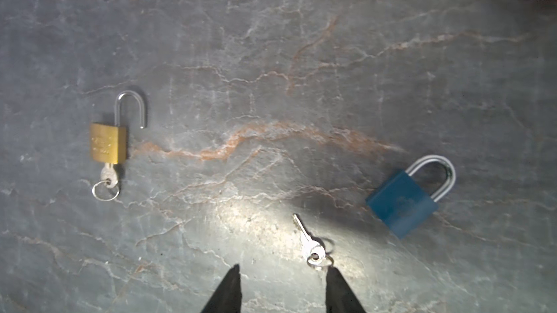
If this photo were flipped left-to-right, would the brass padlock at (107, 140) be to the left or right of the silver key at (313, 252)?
Right.
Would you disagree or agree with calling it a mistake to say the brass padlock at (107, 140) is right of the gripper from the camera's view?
Agree.
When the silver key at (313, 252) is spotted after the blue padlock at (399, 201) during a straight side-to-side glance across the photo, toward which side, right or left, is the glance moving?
Left.
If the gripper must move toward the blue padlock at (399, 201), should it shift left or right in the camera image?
Right.
